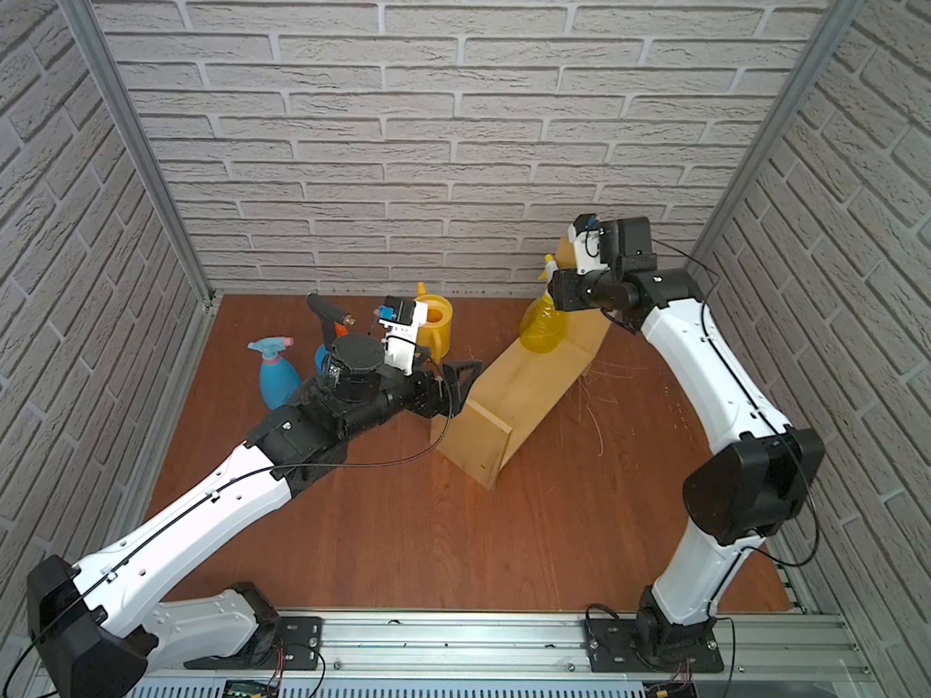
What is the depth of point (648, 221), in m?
0.644
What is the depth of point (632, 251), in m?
0.646
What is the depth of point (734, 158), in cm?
98.2
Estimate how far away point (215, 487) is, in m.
0.462
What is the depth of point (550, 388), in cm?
97.8
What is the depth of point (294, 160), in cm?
99.1
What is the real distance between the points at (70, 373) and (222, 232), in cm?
46.6
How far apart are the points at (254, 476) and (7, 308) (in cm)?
46.3
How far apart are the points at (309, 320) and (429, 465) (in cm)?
35.8
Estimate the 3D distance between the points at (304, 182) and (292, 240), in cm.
15.7
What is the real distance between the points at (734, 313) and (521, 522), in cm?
63.9
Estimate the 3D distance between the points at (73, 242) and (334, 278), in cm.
56.6
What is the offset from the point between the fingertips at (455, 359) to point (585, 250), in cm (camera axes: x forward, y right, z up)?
5.4, 19.9, 16.1
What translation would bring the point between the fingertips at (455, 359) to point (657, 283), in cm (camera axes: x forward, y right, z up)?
-8.4, 23.9, 9.5
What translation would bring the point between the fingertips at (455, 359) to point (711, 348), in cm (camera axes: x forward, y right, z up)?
-14.1, 26.9, 1.6
